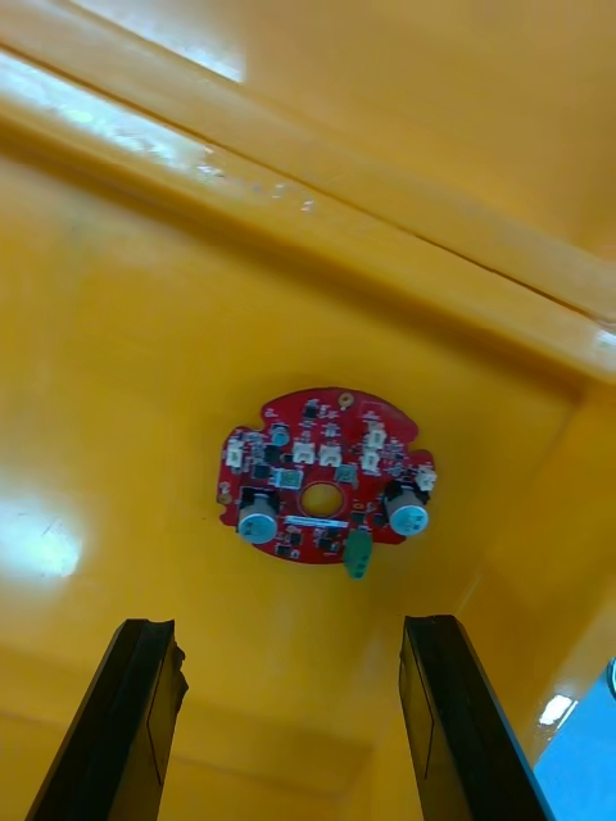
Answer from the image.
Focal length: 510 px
To grasp the round red circuit board @ (326, 473), the gripper must open about 8.9 cm.
From the look of it, the round red circuit board @ (326, 473) is 21.5 cm from the camera.
